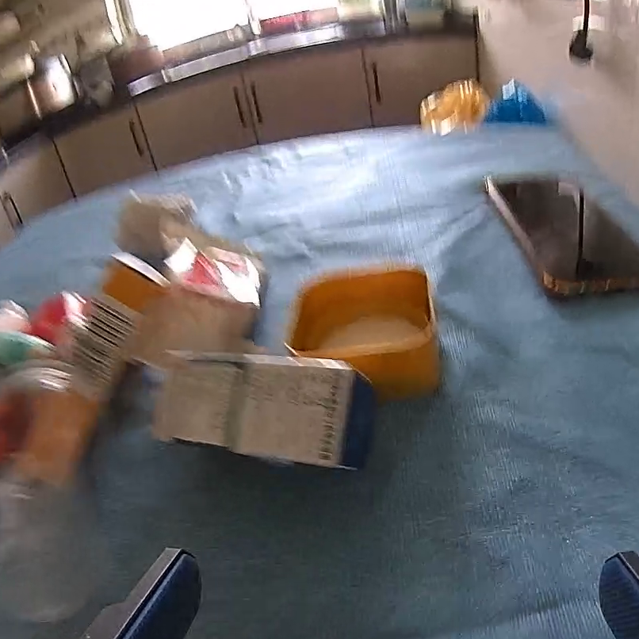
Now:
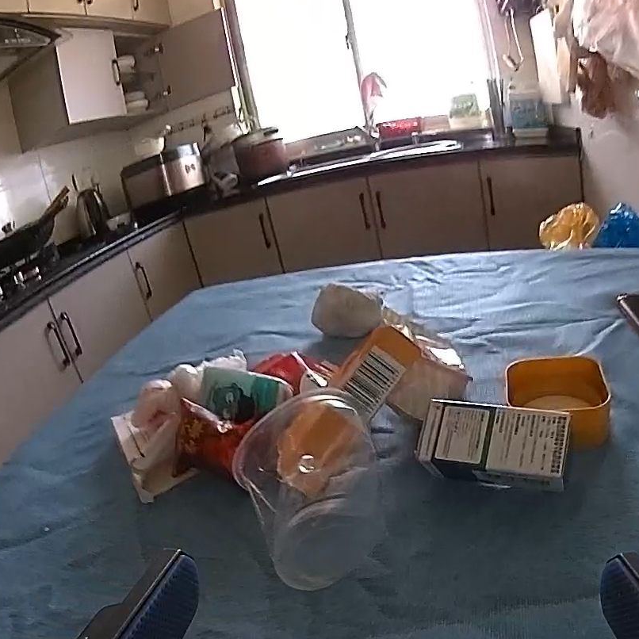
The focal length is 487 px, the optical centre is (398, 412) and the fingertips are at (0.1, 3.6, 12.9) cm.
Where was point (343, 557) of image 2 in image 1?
[83, 575]
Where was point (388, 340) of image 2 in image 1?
[121, 283]
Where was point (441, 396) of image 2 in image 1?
[195, 345]
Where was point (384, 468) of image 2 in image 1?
[146, 440]
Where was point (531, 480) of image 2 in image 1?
[303, 465]
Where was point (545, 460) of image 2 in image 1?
[311, 439]
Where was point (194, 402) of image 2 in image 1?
out of view
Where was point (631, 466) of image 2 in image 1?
[469, 426]
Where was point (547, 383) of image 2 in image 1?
[359, 306]
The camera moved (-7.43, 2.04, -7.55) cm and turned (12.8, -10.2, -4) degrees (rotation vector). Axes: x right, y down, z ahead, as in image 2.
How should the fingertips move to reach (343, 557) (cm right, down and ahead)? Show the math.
In image 1: (83, 575)
Lens distortion: too large to triangulate
Depth ≈ 23.1 cm
Right of the camera ≈ -2.7 cm
Down from the camera ≈ 7.1 cm
From the fingertips = (right, down, depth) − fingertips = (-2.7, 7.1, 23.1) − (0.1, 3.6, 12.9) = (-2.8, 3.5, 10.2) cm
If I closed now, would that point be between the fingertips? no
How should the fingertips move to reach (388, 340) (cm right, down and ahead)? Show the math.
In image 1: (121, 283)
Lens distortion: too large to triangulate
Depth ≈ 27.3 cm
Right of the camera = (x − centre x) × depth / focal length = (388 − 398) × 27.3 / 487 = -0.6 cm
Down from the camera = (y − centre y) × depth / focal length = (340 − 412) × 27.3 / 487 = -4.0 cm
From the fingertips = (right, down, depth) − fingertips = (-0.6, -4.0, 27.3) − (0.1, 3.6, 12.9) = (-0.7, -7.6, 14.4) cm
If I closed now, would that point be between the fingertips? no
